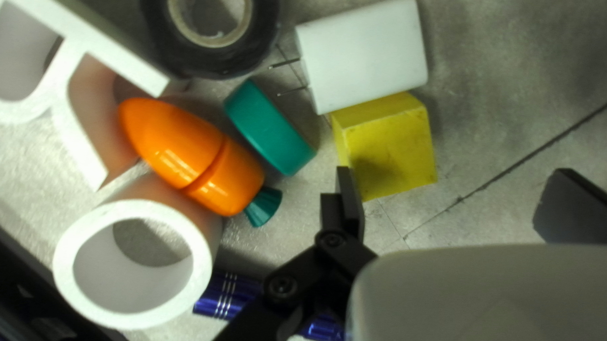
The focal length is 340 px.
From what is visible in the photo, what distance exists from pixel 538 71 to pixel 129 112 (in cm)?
20.8

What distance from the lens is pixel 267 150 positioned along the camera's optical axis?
15.3 centimetres

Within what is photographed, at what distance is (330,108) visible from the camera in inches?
6.08

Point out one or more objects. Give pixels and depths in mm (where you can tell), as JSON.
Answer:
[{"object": "orange carrot", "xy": [190, 155], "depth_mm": 143}, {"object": "green disc", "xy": [269, 128], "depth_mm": 150}, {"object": "white ring", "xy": [135, 303]}, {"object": "white cylinder", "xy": [363, 56], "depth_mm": 147}]

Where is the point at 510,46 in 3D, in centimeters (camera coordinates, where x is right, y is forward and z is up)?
(10.9, 17.8, 6.6)

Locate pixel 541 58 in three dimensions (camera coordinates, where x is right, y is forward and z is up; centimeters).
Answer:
(12.7, 18.2, 6.1)

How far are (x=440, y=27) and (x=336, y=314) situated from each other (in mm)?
147

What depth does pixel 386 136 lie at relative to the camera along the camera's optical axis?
0.508ft

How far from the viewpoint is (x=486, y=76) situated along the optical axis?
18.1 cm

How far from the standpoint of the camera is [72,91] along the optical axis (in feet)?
0.418

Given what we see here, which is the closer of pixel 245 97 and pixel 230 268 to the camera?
pixel 245 97

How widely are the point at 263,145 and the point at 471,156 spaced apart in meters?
0.121

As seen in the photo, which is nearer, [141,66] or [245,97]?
[141,66]

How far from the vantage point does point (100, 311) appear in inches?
5.91

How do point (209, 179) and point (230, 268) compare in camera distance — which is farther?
point (230, 268)

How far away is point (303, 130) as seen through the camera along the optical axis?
179 mm

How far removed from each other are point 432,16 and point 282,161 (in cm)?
10.6

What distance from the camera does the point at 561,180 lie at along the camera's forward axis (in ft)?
0.449
